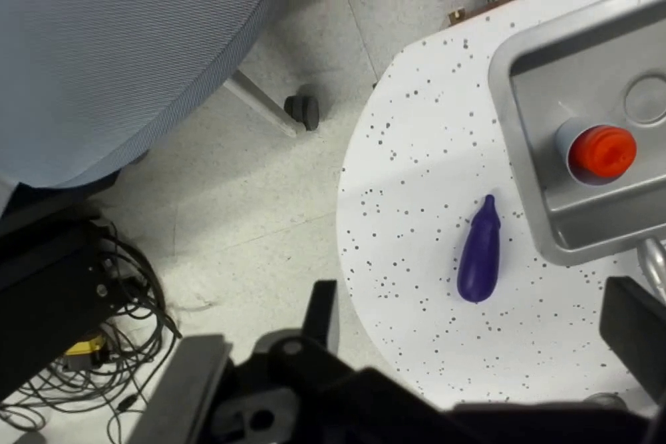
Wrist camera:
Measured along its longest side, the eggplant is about 8.0 cm.
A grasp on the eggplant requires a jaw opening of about 2.8 cm.
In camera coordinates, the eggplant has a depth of 37.8 cm.
